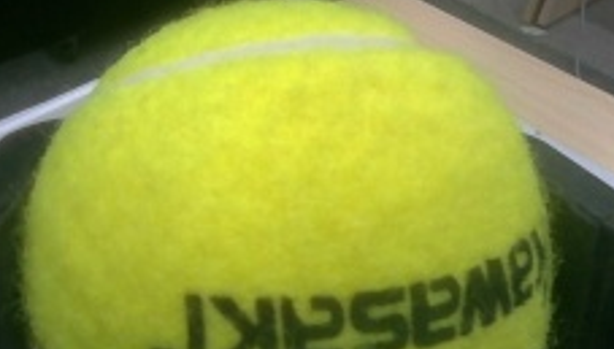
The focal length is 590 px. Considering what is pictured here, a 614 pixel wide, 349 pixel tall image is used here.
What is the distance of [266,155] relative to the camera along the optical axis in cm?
5.0

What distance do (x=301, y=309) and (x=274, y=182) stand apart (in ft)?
0.035

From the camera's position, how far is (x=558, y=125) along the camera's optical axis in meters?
0.407

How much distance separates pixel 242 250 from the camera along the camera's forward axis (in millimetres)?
50

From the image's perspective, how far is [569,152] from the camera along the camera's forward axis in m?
0.374

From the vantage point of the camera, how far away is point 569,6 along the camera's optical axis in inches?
67.50

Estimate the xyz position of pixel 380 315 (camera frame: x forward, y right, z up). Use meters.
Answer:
(0.052, 0.006, -0.012)

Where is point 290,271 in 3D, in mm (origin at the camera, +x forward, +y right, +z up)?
(50, -2, -8)

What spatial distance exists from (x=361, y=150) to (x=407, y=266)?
1.0 cm

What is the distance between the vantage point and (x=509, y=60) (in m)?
0.452

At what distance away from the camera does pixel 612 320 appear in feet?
0.249

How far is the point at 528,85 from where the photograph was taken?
17.05 inches

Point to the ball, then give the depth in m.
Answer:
(285, 228), 0.049 m
